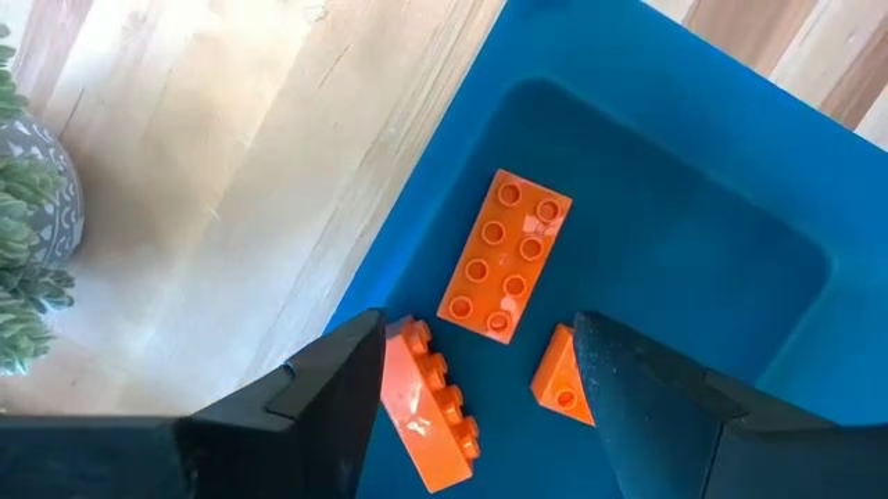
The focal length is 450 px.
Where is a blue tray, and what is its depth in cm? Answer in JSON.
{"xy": [723, 243], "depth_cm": 19.5}
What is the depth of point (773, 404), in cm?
6.3
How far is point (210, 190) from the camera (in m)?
0.199
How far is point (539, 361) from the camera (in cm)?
20.4
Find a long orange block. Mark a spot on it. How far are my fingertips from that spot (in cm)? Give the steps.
Where the fingertips would meet: at (488, 332), depth ≈ 11.0 cm
Long orange block: at (519, 221), depth ≈ 17.6 cm
Forward = object depth - fingertip depth = 17.6 - 11.0 = 6.6 cm
Right of the fingertips ≈ 1.8 cm
Down from the fingertips ≈ -3.2 cm
Total distance = sqrt(forward^2 + right^2 + down^2) = sqrt(6.6^2 + 1.8^2 + (-3.2)^2) = 7.6 cm
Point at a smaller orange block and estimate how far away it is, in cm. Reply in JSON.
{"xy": [557, 387], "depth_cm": 18.2}
